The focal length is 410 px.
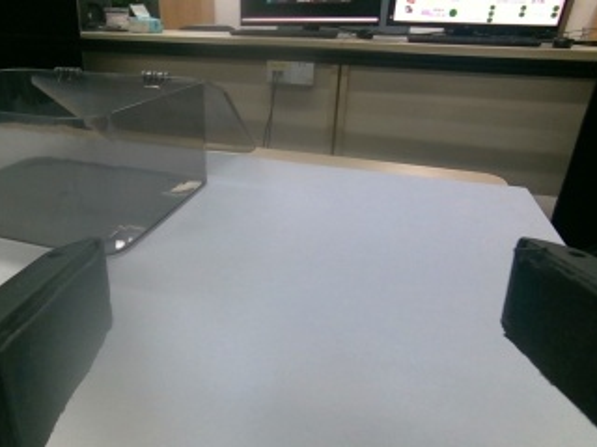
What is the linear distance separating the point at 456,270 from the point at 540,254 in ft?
0.665

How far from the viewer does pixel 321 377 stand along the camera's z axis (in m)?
0.194

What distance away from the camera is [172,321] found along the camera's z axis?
8.69 inches

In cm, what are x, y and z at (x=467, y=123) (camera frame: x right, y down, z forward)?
(58.9, -35.1, 146.6)

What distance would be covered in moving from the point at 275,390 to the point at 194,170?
0.756 feet

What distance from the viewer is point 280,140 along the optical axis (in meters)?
1.613

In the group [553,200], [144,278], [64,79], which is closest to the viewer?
[144,278]

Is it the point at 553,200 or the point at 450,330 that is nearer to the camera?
the point at 450,330

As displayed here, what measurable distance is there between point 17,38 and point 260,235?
1426mm

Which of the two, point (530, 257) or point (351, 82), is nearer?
point (530, 257)

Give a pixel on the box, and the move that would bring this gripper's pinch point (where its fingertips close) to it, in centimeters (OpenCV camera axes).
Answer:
(41, 148), offset (-16.0, -5.3, 12.7)

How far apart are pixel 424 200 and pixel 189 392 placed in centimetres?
27.4

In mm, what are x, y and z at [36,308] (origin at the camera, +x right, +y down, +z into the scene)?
(-42, 14, 62)

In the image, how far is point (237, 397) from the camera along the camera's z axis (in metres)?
0.181

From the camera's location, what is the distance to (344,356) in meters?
0.206

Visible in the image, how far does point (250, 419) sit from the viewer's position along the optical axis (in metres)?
0.172

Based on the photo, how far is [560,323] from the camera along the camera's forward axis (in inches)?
3.06

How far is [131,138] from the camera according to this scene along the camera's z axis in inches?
10.34
